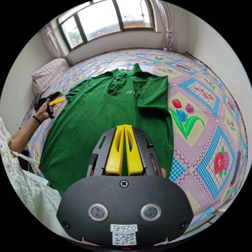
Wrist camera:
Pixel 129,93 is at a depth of 32.4 centimetres.
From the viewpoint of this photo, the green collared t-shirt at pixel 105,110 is 30.3 centimetres away.
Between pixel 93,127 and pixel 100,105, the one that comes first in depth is pixel 93,127.
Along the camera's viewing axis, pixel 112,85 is 34.3 centimetres out.
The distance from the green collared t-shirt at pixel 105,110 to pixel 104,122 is 5.9 centimetres.
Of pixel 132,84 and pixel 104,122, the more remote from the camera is pixel 132,84.
